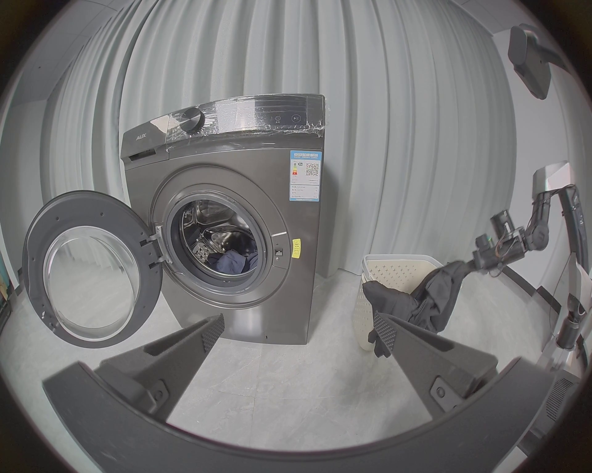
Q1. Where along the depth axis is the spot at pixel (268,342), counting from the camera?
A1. From the lens, the spot at pixel (268,342) is about 58.8 cm away.

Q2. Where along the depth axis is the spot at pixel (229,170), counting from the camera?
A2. From the lens, the spot at pixel (229,170) is about 33.5 cm away.

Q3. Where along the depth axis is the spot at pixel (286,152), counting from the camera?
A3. From the lens, the spot at pixel (286,152) is about 31.3 cm away.

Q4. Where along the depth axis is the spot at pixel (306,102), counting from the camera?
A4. From the lens, the spot at pixel (306,102) is about 27.1 cm away.

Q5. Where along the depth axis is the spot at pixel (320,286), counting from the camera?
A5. From the lens, the spot at pixel (320,286) is about 96.1 cm away.

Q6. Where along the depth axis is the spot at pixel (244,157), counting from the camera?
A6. From the lens, the spot at pixel (244,157) is about 31.7 cm away.

